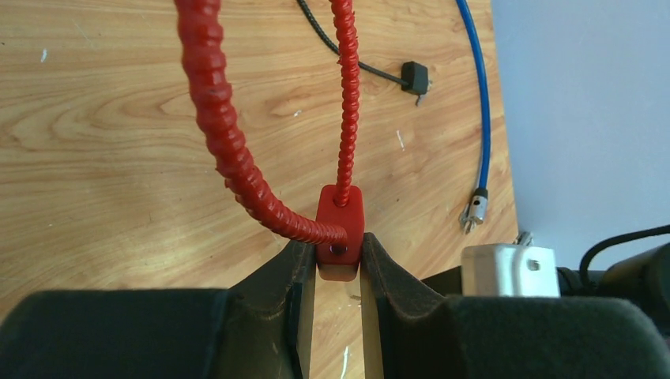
Q: Are the camera and the surface at column 606, row 194 separated by more than 100 cm? Write 1 for yes and 0 for no.
A: 0
Q: Estimate the camera's range to the surface at column 626, row 84. Report lengths in centimetres. Tell me briefly.
A: 60.6 cm, roughly.
Q: How far is the surface at column 150, row 145 away from the surface at column 626, row 84 (centimetres)? Tell me briefly.
A: Around 76.3 cm.
Q: What's the z-distance of the surface at column 65, row 91 from the camera (centimetres)? Tell me briefly.
A: Roughly 17.8 cm.
